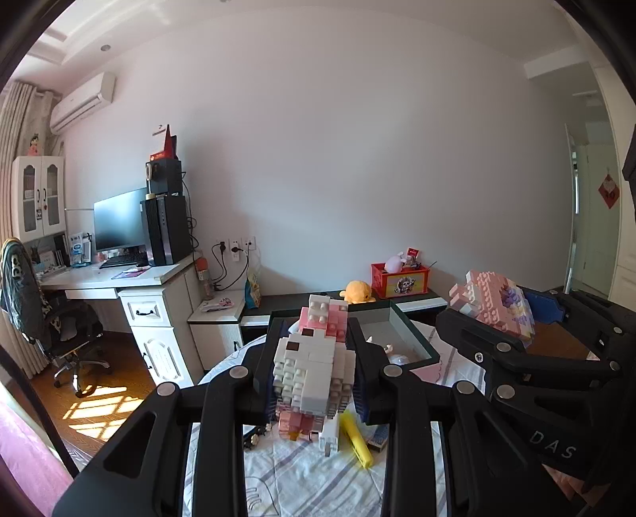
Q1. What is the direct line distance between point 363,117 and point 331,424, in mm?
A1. 1627 mm.

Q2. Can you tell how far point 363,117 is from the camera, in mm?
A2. 1371 mm.

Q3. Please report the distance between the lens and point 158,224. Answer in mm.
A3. 1092 mm.

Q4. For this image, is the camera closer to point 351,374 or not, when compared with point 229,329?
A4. Yes.

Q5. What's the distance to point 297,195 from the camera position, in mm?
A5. 1456 mm.

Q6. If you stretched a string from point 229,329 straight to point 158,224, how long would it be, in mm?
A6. 676 mm.

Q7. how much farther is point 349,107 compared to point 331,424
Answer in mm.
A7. 1096 mm.

